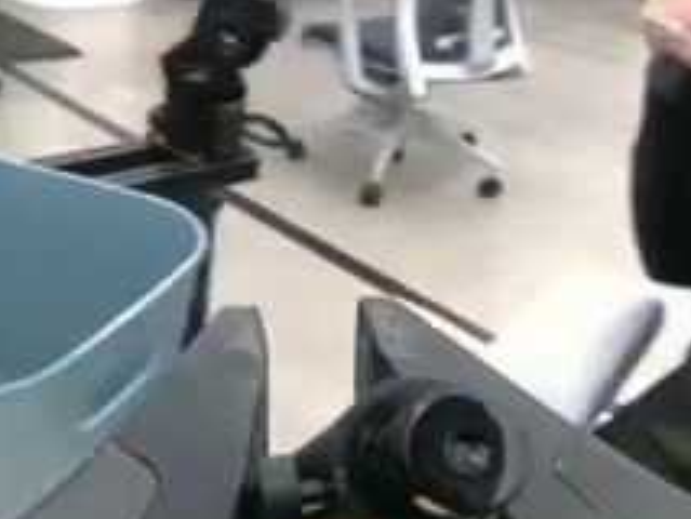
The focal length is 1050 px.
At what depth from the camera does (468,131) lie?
3.804 metres

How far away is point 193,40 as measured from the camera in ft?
2.518

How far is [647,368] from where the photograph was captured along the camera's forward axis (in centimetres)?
97.3

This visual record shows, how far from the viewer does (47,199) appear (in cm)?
47.9

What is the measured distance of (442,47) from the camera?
10.258 feet

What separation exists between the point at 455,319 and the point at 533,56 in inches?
104.56

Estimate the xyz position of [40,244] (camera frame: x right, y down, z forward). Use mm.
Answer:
(-145, -7, 487)

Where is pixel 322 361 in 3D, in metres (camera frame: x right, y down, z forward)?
(-0.058, 0.220, 2.346)

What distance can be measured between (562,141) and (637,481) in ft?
12.915

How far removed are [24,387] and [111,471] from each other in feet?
0.876

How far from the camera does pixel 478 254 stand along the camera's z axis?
9.630ft

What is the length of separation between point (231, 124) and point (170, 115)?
5.2 cm

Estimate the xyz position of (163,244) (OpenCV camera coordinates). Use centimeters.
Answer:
(-8.1, -0.7, 45.9)

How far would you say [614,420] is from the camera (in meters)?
0.919

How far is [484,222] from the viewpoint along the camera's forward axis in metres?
3.129

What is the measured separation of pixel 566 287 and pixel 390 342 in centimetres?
90.2

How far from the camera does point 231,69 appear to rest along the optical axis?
2.544ft
